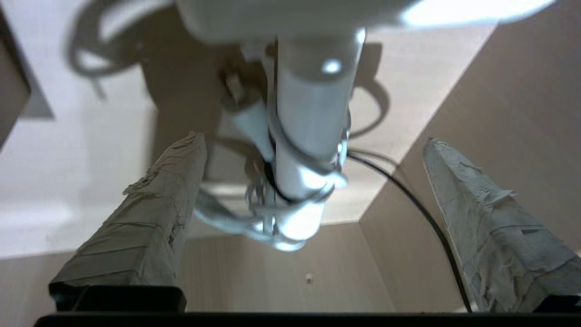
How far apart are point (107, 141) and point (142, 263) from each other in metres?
0.138

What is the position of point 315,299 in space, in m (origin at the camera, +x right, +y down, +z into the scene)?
(0.023, 0.127, 0.274)

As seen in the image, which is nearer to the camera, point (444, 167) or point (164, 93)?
point (444, 167)

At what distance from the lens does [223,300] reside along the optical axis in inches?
10.53

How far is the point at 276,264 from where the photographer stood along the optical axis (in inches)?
11.31

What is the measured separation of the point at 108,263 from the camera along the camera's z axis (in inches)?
2.76

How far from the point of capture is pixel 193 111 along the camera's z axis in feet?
0.586

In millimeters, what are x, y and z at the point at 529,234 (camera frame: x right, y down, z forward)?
(65, 19, 78)

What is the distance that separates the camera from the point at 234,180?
235 mm

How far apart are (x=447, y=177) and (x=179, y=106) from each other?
146 millimetres

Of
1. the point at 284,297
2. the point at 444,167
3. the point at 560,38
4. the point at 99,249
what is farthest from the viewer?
the point at 284,297

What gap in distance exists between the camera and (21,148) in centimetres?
16.8

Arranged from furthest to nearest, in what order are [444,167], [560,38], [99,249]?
[560,38], [444,167], [99,249]

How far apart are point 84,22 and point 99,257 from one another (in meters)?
0.116

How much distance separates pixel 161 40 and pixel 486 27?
0.195m

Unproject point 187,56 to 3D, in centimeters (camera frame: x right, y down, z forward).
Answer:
(-5.4, -5.7, 15.2)

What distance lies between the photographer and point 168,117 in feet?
0.581

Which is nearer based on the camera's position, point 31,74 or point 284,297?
point 31,74

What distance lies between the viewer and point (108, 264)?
7.0cm

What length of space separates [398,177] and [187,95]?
19.4 cm

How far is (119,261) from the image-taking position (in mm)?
70

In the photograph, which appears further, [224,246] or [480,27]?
[224,246]
